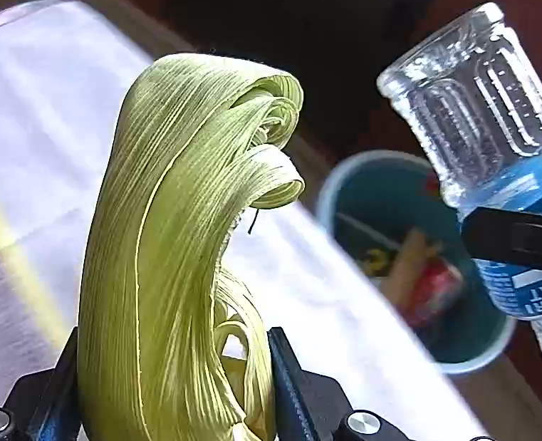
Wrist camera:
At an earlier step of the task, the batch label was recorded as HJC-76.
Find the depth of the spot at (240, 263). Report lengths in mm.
about 262 mm
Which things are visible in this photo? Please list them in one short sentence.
The photo shows a bundle of shiny yellow-green strands, a clear plastic bottle with a blue label, a round teal container with items inside, a white surface and black gripper parts.
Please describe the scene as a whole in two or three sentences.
A bundle of glossy yellow-green strands, curled over at the top, fills much of the foreground in front of a white surface. To the right, a clear plastic bottle with a blue label appears near a round teal container that holds some blurred items, including something red. Black parts of a gripper are visible along the bottom and right edges of the photo.
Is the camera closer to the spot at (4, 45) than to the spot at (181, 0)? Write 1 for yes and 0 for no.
1
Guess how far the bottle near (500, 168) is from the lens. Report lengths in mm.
about 127 mm
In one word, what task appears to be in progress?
Tidying
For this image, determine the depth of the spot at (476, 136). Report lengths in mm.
about 128 mm
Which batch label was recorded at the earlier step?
The recorded batch label was HJC-76.
